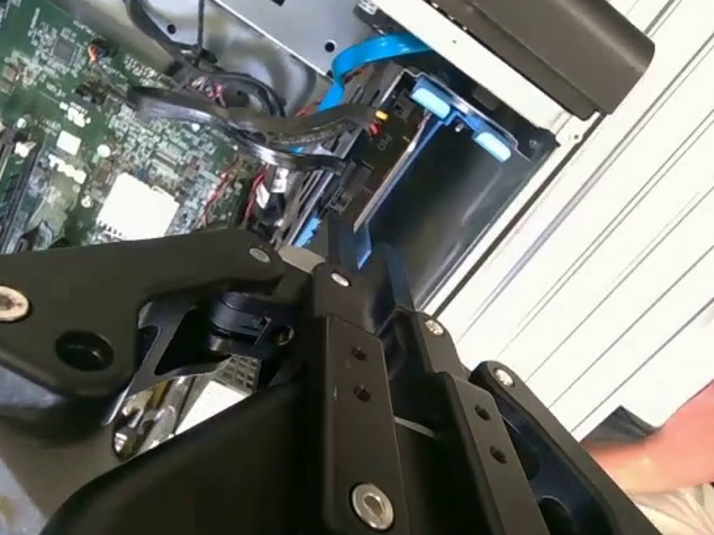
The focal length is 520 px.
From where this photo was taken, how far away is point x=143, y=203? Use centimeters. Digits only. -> 35.7
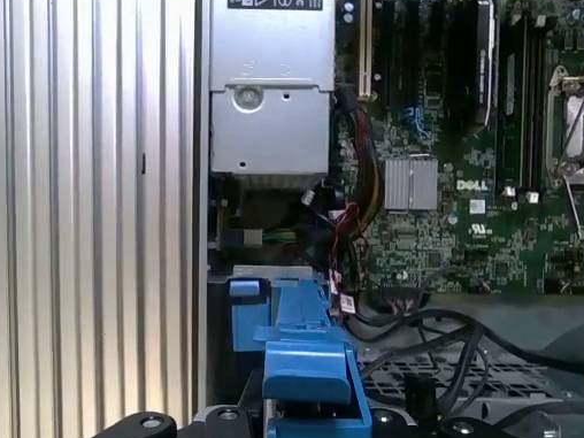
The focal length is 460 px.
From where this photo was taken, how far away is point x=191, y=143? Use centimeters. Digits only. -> 40.4
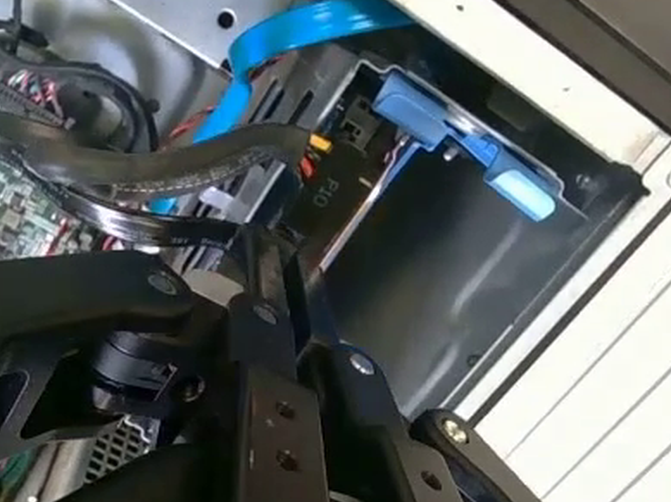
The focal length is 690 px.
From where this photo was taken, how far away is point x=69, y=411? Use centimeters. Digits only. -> 9.9
